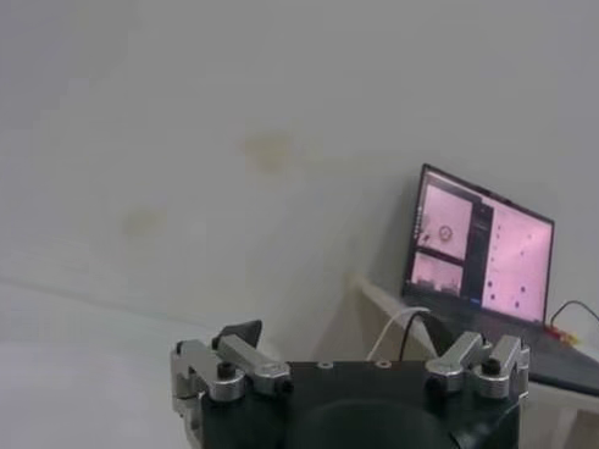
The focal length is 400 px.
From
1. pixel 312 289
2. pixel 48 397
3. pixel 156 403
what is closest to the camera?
pixel 48 397

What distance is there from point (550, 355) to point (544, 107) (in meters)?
0.552

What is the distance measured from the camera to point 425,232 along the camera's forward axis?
73.4 cm

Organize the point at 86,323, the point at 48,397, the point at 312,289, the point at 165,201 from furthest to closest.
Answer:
the point at 312,289 > the point at 165,201 > the point at 86,323 > the point at 48,397

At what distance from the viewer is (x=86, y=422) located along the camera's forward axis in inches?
15.13

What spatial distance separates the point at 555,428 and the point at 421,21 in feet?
3.293

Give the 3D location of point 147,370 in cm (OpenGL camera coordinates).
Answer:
(-18.4, -17.7, -49.5)

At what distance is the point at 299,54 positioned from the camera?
2.310 ft

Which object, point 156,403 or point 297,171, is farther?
point 297,171

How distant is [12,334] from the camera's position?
1.623ft

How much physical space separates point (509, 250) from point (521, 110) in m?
0.308

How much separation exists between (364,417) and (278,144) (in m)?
0.623

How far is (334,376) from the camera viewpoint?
0.515 ft

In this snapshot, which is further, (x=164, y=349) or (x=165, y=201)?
(x=165, y=201)

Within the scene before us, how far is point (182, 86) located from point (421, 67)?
0.446 metres

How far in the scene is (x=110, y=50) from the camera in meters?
0.635

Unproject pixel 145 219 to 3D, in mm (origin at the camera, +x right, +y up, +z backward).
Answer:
(-248, 9, -669)

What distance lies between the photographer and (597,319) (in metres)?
0.972

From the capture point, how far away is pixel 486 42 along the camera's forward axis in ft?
2.622

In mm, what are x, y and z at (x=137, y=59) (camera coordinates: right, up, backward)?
(-250, 255, -641)

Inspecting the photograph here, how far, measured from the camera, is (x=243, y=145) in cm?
69.8

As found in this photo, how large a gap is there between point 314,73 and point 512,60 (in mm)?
443

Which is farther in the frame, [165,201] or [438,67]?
[438,67]
